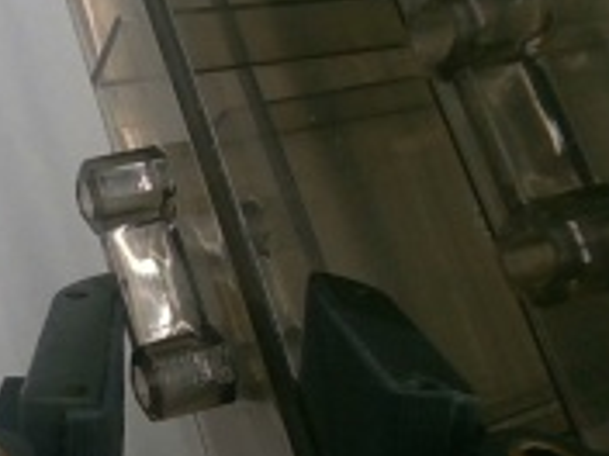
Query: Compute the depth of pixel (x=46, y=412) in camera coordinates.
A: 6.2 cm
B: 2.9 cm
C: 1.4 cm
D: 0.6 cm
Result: A
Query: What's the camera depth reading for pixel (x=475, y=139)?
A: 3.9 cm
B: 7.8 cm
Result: B
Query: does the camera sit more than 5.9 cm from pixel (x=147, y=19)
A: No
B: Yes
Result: B
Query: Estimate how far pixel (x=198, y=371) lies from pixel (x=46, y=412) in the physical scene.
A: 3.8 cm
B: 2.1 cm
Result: B
